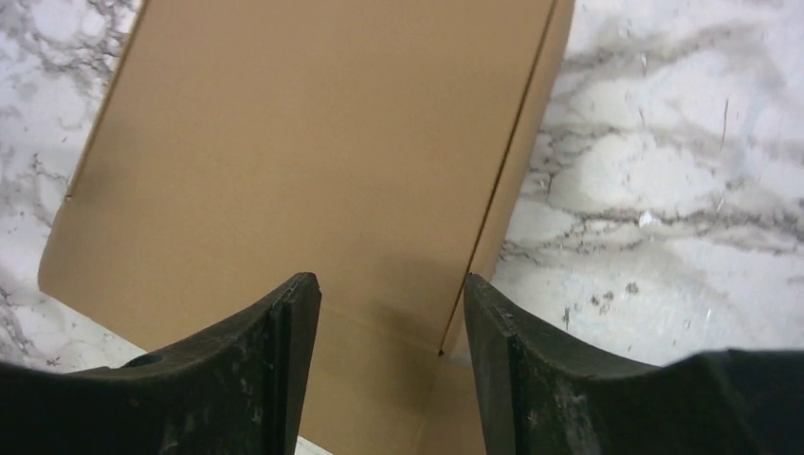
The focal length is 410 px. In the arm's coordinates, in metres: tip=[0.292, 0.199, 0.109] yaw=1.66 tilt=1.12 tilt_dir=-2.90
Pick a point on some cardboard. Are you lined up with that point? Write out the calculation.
Cardboard: at (311, 144)
Spot straight below the gripper: (415, 289)
Gap right in the image ≈ -0.053 m
Gap up in the image ≈ 0.073 m
Image right, in the arm's axes = (cos(yaw), sin(yaw)) = (cos(1.66), sin(1.66)) = (-0.089, 0.996)
Image up, in the arm's axes = (-sin(yaw), cos(yaw)) = (-0.996, -0.089)
Move = gap right × image right + gap up × image up = -0.053 × (-0.089, 0.996) + 0.073 × (-0.996, -0.089) = (-0.068, -0.059) m
Goal = tip + move = (0.292, 0.199) + (-0.068, -0.059) = (0.224, 0.140) m
Distance to move = √((-0.068)² + (-0.059)²) = 0.090 m
Lined up (within 0.02 m)? 0.090 ≥ 0.02, so no
